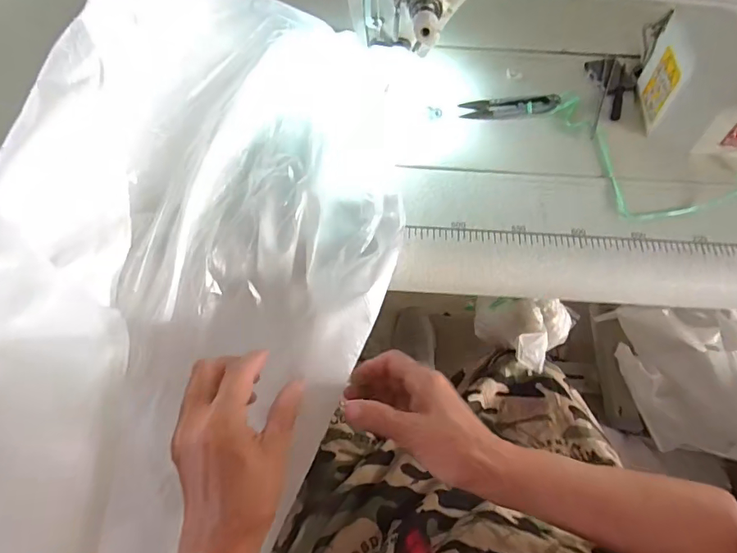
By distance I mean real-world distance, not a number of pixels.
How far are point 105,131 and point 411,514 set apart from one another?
390mm

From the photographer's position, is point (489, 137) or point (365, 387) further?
point (489, 137)

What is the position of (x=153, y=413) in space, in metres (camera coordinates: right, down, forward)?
(-0.173, 0.112, 0.390)

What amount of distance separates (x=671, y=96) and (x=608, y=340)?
0.602 meters

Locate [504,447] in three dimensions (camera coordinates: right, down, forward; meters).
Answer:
(0.091, 0.114, 0.304)

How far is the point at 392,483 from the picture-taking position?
1.410ft

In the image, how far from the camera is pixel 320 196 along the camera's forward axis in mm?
376

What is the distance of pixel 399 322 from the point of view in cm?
95.4

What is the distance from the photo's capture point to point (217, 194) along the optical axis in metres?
0.395

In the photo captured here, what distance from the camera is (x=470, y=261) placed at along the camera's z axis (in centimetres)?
37.0

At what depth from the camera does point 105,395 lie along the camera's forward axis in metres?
0.321

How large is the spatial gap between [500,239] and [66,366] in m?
0.320

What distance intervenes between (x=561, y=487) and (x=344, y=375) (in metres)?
0.166

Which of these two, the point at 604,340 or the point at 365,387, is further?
the point at 604,340

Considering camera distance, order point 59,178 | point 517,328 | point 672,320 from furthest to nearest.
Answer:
point 672,320, point 517,328, point 59,178

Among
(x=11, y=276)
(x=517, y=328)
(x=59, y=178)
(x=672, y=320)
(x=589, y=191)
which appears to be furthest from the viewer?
(x=672, y=320)

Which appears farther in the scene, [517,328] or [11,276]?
[517,328]

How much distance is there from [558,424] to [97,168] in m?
0.484

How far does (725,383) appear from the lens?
30.51 inches

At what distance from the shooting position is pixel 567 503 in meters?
0.293

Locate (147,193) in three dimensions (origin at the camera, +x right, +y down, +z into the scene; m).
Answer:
(-0.180, -0.068, 0.395)

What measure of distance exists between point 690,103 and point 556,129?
0.354ft

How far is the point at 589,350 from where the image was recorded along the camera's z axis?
37.25 inches
